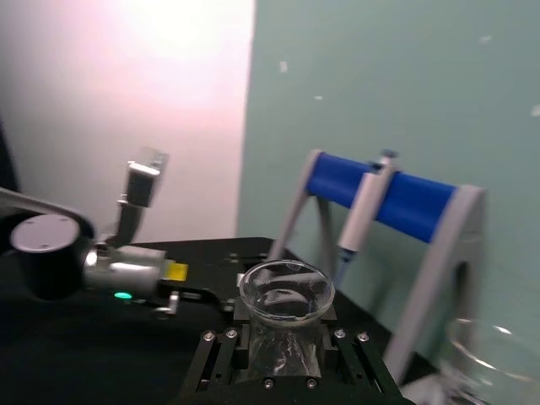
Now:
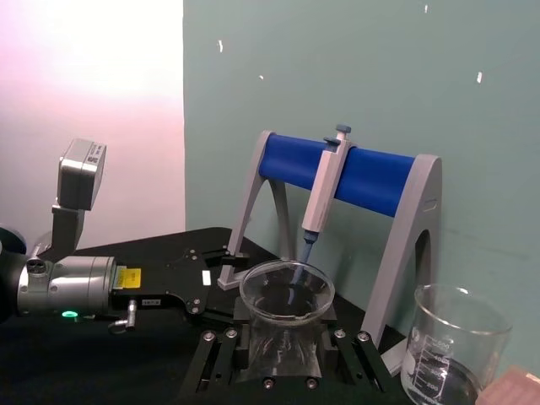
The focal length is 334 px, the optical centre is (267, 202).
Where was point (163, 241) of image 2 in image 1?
[212, 245]
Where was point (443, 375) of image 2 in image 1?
out of view
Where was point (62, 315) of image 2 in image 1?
[116, 295]
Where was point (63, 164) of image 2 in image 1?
[131, 166]
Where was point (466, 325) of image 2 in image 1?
[502, 366]
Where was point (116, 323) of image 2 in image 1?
[159, 309]
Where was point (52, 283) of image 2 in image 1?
[112, 267]
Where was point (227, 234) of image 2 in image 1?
[269, 243]
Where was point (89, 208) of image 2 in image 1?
[149, 206]
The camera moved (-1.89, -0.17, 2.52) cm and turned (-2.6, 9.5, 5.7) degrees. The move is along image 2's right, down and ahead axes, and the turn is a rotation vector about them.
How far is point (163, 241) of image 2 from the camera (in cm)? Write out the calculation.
Match in image 1: (212, 245)
Lens distortion: small
With the camera's turn undone = (212, 245) rotated by (2.6, -9.5, -5.7) degrees = (158, 239)
Shift in x = 158 − 163 = -5 px, too small to triangulate
Depth ≈ 74.0 cm
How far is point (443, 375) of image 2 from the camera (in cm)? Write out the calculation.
Match in image 1: out of view, so can't triangulate
Depth ≈ 33.8 cm
